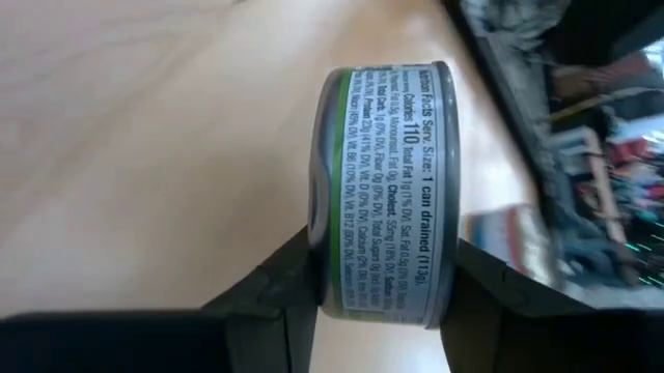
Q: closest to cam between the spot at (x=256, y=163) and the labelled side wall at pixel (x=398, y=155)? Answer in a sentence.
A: The nearer to the camera, of the spot at (x=256, y=163) and the labelled side wall at pixel (x=398, y=155), is the labelled side wall at pixel (x=398, y=155).
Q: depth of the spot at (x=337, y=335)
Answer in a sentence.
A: The spot at (x=337, y=335) has a depth from the camera of 16.0 centimeters.
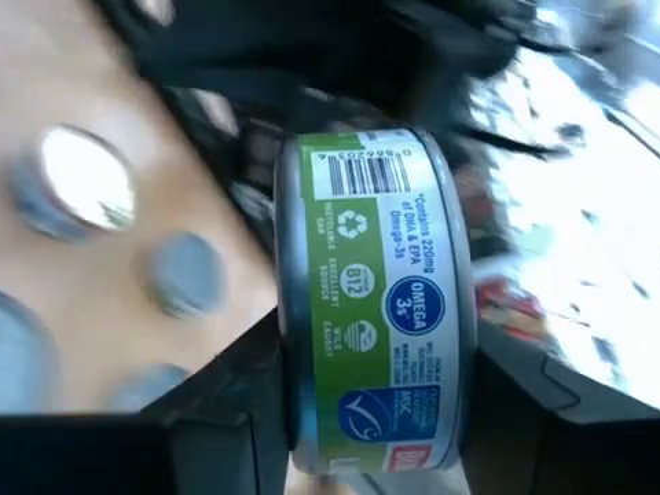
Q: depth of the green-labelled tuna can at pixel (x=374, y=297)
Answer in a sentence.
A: The green-labelled tuna can at pixel (x=374, y=297) has a depth from the camera of 7.8 centimeters.
